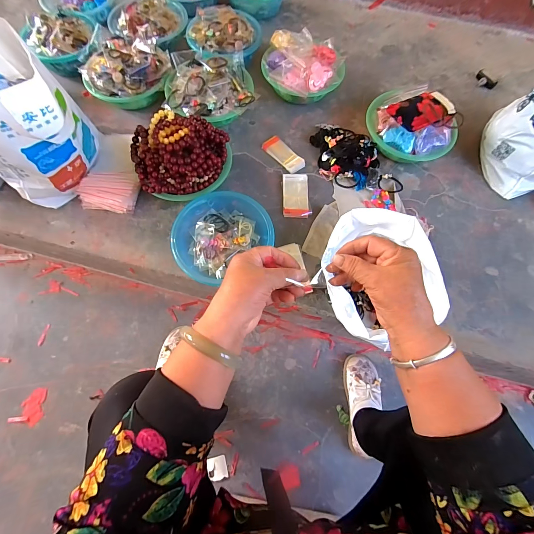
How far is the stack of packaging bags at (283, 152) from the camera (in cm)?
78.8
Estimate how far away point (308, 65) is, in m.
0.788
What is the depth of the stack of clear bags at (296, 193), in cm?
74.3
